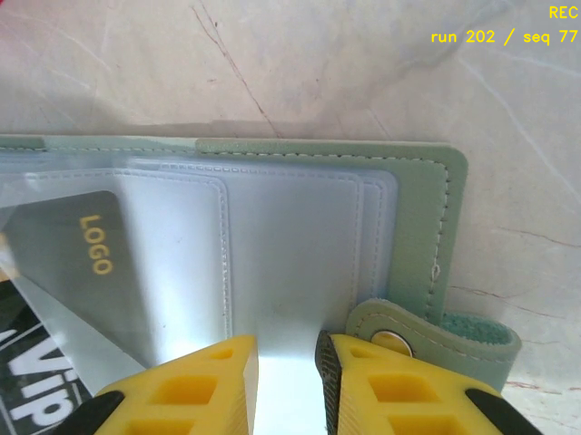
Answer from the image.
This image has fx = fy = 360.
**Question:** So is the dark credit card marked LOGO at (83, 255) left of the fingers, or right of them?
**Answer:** Confirmed: left.

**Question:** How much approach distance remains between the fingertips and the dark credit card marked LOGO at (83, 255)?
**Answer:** 1.8 centimeters or so.

